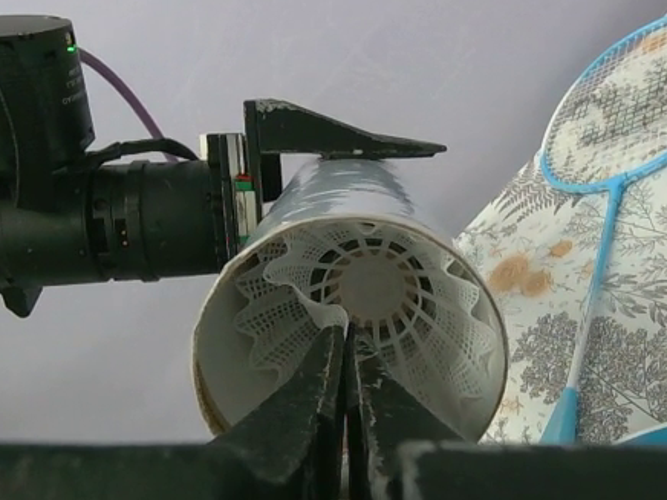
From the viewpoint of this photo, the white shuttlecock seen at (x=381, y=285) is 15.4 cm away.
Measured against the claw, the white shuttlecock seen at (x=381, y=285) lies right.
